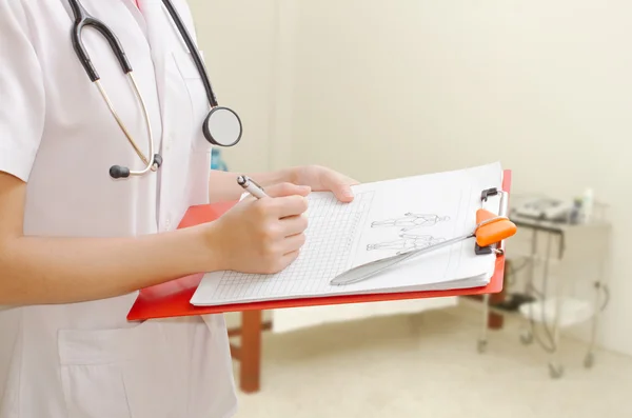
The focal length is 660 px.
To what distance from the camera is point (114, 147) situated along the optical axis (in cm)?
66

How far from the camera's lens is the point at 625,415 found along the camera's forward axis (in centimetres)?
225

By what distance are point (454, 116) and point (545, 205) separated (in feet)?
1.99

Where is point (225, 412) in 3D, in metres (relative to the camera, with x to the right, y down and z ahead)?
(-0.12, 0.27, 0.88)

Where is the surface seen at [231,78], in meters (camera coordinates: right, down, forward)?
(-0.40, -0.61, 3.12)

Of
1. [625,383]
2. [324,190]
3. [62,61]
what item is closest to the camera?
[62,61]

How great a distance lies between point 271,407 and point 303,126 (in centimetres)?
163

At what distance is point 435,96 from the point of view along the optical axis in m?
2.95

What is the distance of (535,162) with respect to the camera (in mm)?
2727

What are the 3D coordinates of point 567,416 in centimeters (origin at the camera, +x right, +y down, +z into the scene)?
(84, 69, 221)

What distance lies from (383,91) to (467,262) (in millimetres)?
2551

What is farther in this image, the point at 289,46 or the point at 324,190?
the point at 289,46

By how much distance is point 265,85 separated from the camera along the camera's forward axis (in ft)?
10.7

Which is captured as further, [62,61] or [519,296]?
[519,296]

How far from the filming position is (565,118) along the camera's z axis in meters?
2.62

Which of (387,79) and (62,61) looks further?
(387,79)

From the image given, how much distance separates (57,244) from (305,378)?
1870mm

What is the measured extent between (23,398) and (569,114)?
7.77 feet

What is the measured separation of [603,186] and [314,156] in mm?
1411

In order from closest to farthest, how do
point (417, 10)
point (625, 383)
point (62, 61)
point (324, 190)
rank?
1. point (62, 61)
2. point (324, 190)
3. point (625, 383)
4. point (417, 10)

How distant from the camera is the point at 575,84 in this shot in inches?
101

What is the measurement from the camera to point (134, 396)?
2.45ft

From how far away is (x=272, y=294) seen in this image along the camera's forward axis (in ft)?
2.12
